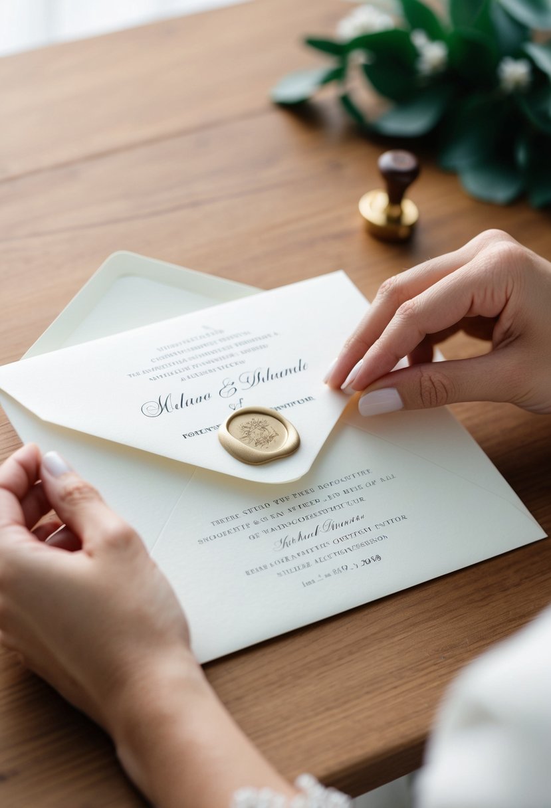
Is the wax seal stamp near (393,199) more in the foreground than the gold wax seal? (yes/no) No.
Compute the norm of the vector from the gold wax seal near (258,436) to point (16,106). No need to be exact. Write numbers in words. Twenty-six centimetres.
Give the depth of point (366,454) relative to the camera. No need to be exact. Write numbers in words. Forty-six centimetres.
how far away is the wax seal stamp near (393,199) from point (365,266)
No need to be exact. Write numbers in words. Four centimetres.
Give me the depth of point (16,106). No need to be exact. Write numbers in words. Sixty-one centimetres.
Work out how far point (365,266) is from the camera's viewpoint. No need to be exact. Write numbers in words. Fifty-five centimetres.
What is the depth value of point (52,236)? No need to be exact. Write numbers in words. Fifty-four centimetres.
